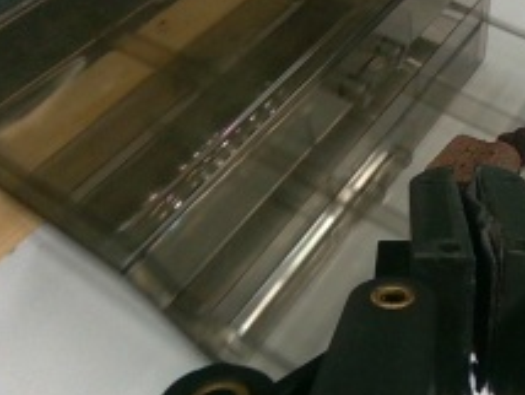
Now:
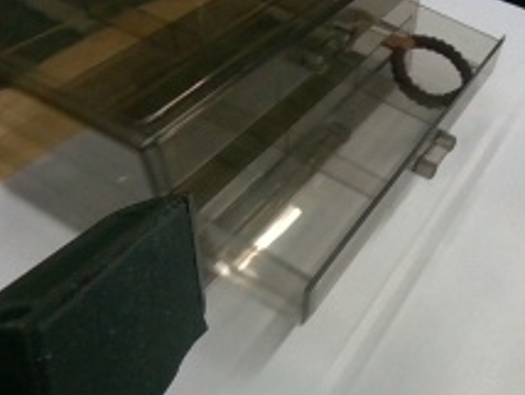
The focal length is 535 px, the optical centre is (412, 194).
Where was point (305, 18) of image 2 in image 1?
[339, 36]
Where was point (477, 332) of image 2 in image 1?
out of view
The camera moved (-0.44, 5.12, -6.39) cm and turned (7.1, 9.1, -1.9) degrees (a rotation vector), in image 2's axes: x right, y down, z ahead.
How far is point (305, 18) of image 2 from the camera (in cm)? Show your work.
Match in image 1: (339, 36)
Lens distortion: small
Corrected for the turn = (339, 36) rotated by (-7.1, -9.1, 1.9) degrees = (257, 98)
Parallax in y = 98 - 18 = 80 px
Pixels from centre = 98 - 194 = -96 px
Depth = (focal length * move down - pixels from centre * move ahead) / parallax = (535 * 5.12 - (-96) * (-6.39)) / 80 = (2739.2 - 613.44) / 80 = 2125.76 / 80 = 26.6 cm
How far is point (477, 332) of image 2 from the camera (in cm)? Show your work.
Match in image 1: out of view, so can't triangulate
Estimated depth: about 27.9 cm
